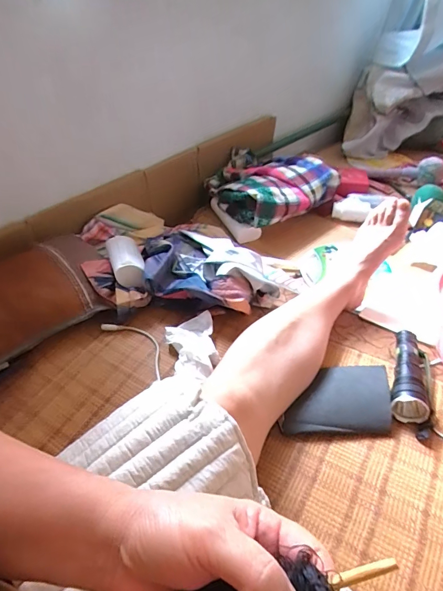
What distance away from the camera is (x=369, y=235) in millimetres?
705

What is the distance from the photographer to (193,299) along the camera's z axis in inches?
26.95

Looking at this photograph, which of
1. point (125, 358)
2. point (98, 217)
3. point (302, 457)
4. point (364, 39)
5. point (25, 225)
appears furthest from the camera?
point (364, 39)

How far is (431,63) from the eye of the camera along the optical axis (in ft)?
4.131

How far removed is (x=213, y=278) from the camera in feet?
2.205

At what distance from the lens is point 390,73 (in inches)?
54.09

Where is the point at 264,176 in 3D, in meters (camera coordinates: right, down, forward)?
(0.110, -0.306, 0.975)

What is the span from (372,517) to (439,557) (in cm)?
7.1

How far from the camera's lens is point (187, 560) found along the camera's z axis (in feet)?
0.607

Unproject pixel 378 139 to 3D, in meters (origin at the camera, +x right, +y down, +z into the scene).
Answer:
(0.546, -0.543, 1.318)

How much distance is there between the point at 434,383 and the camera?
571 millimetres

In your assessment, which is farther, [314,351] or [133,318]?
[133,318]

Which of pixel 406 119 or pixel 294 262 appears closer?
pixel 294 262

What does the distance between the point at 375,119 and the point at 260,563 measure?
146.6 centimetres

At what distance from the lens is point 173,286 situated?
2.237ft

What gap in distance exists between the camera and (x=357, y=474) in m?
0.474

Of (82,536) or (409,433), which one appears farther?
(409,433)

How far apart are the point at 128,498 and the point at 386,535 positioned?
345mm

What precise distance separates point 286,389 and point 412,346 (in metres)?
0.234

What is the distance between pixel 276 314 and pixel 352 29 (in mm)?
977

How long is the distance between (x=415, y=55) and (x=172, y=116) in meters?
0.813

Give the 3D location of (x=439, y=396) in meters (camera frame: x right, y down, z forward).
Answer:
(0.318, 0.147, 0.553)

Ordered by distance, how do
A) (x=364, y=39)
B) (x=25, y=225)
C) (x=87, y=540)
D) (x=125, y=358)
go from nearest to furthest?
(x=87, y=540), (x=125, y=358), (x=25, y=225), (x=364, y=39)
